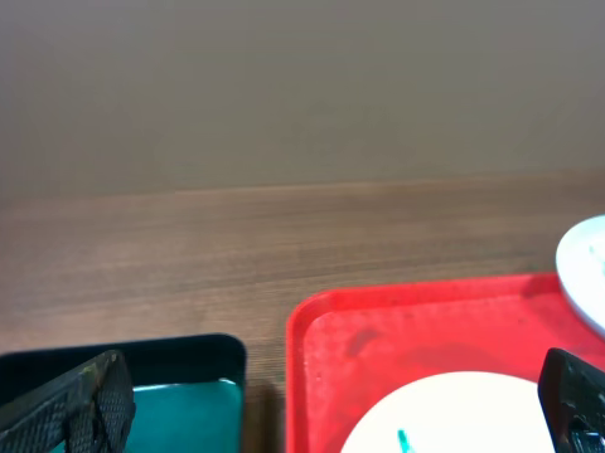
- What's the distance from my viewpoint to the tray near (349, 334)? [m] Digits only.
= 0.338
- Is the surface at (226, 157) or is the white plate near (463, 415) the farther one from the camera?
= surface at (226, 157)
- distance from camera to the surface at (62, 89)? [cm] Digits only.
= 54.5
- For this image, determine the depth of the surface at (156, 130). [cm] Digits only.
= 57.3
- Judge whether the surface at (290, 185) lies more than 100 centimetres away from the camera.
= no
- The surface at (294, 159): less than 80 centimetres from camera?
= yes
